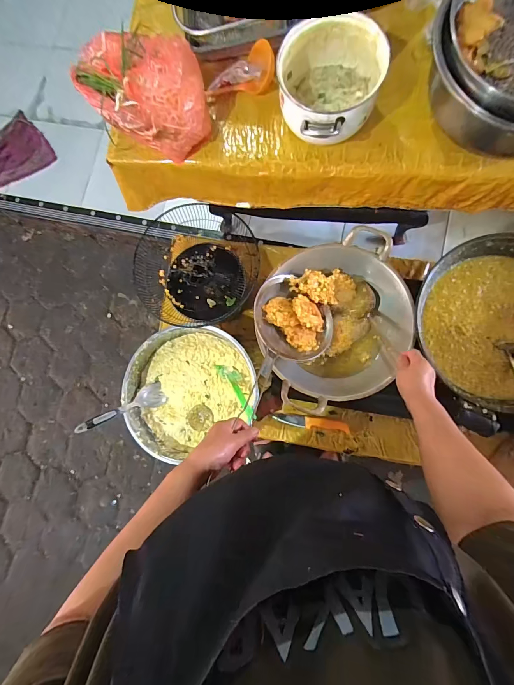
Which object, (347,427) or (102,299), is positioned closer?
(347,427)

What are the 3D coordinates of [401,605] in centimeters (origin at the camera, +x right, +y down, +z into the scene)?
(8.4, 15.2, 17.9)

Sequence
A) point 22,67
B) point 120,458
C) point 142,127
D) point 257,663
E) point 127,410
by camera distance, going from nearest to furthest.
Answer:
point 257,663
point 142,127
point 127,410
point 120,458
point 22,67

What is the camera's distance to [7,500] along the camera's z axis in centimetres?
130.3

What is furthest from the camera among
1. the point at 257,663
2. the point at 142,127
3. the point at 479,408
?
the point at 479,408

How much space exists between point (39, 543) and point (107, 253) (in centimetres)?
128.5

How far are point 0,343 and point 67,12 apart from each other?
1.730m

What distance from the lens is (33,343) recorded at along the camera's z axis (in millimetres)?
1431

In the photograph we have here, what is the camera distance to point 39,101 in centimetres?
144.6

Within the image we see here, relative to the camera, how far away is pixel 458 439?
1.387 feet

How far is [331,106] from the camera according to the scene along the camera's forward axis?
2.059 ft

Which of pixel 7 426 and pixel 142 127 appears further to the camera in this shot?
pixel 7 426

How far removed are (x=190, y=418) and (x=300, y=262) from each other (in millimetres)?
540

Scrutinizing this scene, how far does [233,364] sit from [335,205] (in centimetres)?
50.8

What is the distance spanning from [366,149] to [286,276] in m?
0.311

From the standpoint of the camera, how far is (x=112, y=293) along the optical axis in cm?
140.9

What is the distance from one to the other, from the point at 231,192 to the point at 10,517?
5.158ft

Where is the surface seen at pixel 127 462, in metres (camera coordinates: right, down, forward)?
(-0.547, 0.511, 1.308)

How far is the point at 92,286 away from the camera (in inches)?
55.36

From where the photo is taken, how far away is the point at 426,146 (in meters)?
0.628

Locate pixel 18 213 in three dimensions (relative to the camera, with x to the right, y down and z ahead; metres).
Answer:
(-1.133, -0.612, 1.469)

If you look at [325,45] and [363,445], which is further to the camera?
[363,445]

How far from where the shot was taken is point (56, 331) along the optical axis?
141.0 cm
